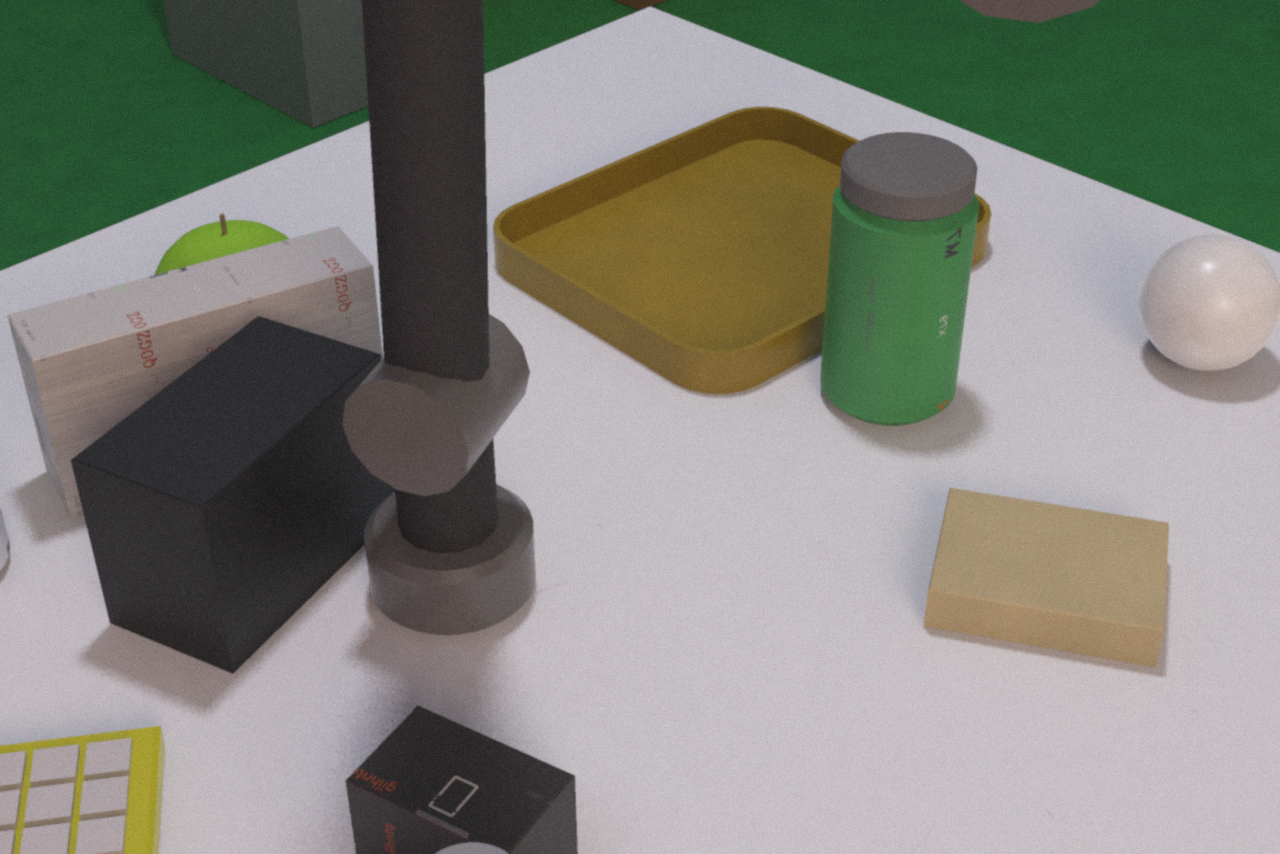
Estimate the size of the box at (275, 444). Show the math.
Actual size ~ 15.1 cm
Edges: (107, 610), (371, 351)
Apparent size = sqrt((371 - 107)**2 + (610 - 351)**2) = 370 px
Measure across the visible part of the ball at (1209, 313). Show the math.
Actual size ~ 6.5 cm
Edges: (1209, 234), (1209, 370)
Apparent size = 370 - 234 = 136 px
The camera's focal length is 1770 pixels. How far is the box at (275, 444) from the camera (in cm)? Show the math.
Depth = focal length * actual size / apparent size = 1770 * 15.1 / 370 = 72.2 cm
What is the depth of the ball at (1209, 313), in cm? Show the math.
Depth = focal length * actual size / apparent size = 1770 * 6.5 / 136 = 84.6 cm
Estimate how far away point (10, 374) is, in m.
0.880
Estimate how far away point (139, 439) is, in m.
0.691
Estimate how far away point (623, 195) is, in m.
1.021
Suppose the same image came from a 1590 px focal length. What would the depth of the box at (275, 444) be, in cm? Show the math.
Depth = focal length * actual size / apparent size = 1590 * 15.1 / 370 = 64.9 cm
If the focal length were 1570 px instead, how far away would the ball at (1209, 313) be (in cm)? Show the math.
Depth = focal length * actual size / apparent size = 1570 * 6.5 / 136 = 75.0 cm
